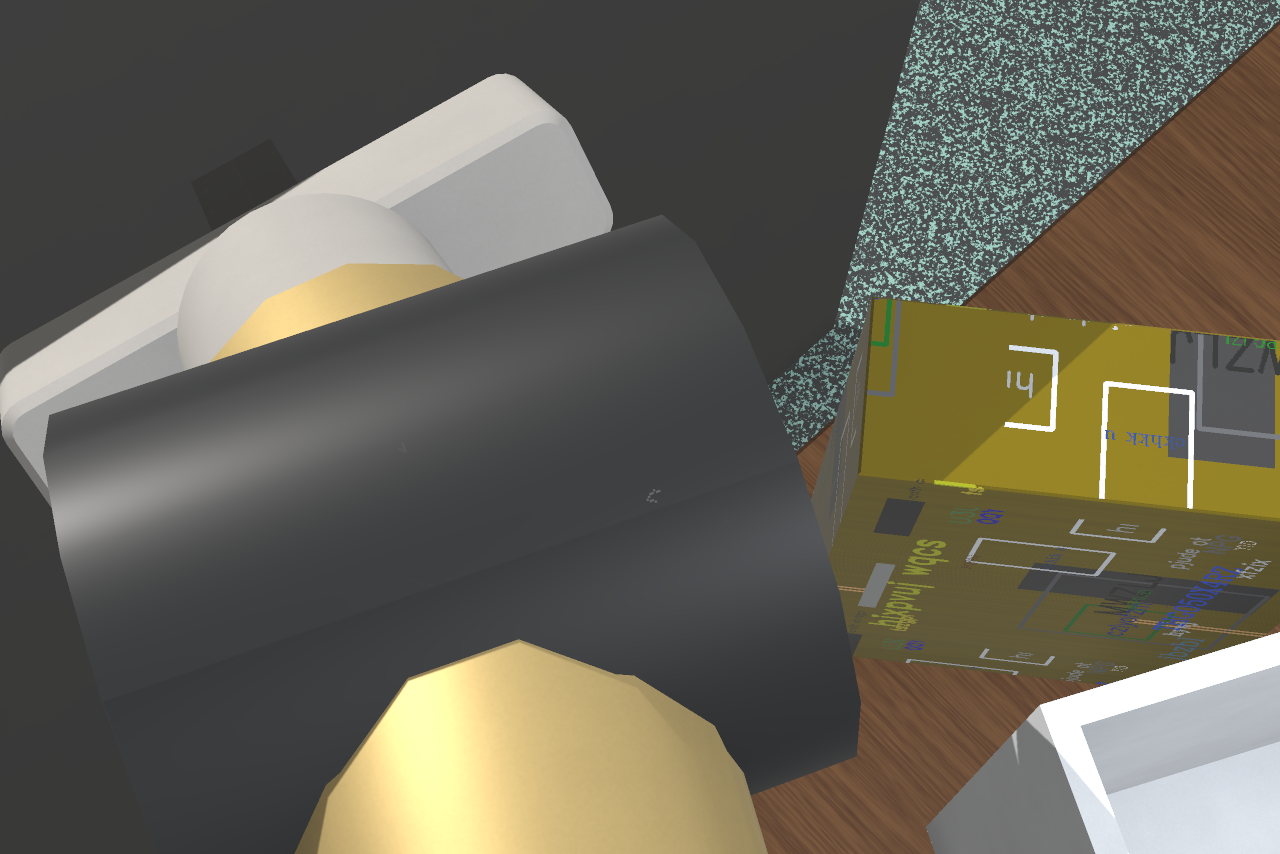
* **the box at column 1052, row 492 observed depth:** 59 centimetres
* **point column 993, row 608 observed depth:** 71 centimetres
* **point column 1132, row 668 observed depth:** 77 centimetres
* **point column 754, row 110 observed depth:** 118 centimetres
